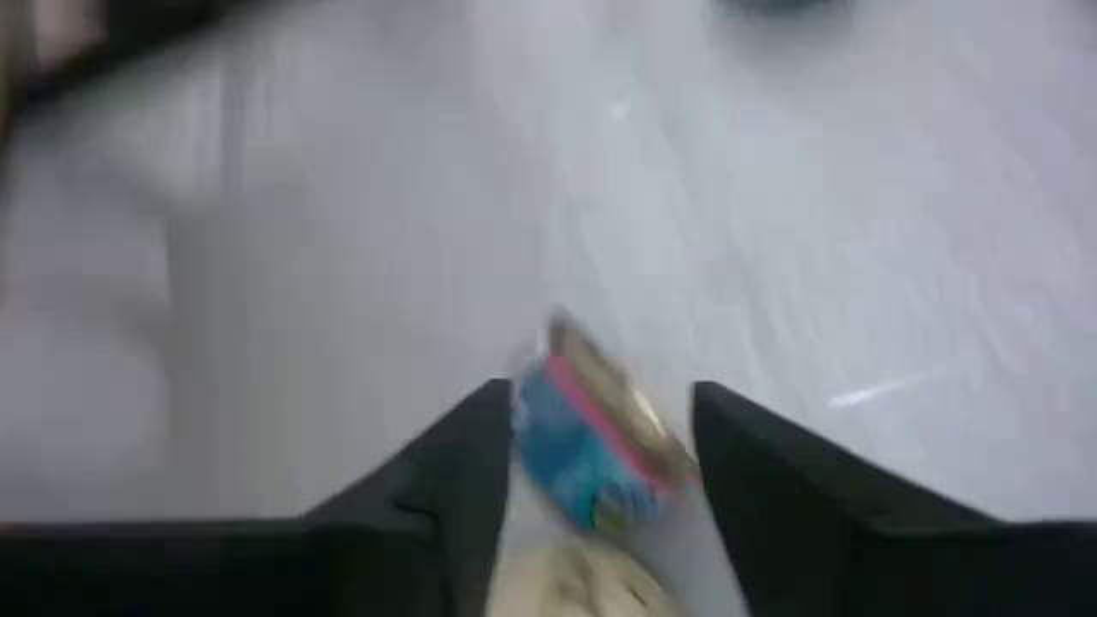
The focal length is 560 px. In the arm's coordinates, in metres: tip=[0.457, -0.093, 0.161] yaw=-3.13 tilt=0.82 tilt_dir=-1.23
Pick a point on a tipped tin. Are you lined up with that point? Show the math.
Tipped tin: pixel (590, 427)
Going straight down, the gripper lands at: (670, 464)
Gap right in the image ≈ -0.023 m
Gap up in the image ≈ 0.010 m
Image right, in the arm's axes = (cos(yaw), sin(yaw)) = (cos(-3.13), sin(-3.13)) = (-1.000, -0.012)
Image up, in the arm's axes = (-sin(yaw), cos(yaw)) = (0.012, -1.000)
Move = gap right · image right + gap up · image up = -0.023 · (-1.000, -0.012) + 0.010 · (0.012, -1.000) = (0.023, -0.010) m
Target = tip + move = (0.457, -0.093) + (0.023, -0.010) = (0.480, -0.103) m
Distance to move = √(0.023² + (-0.010)²) = 0.025 m
Lined up (within 0.02 m)? 0.025 ≥ 0.02, so no
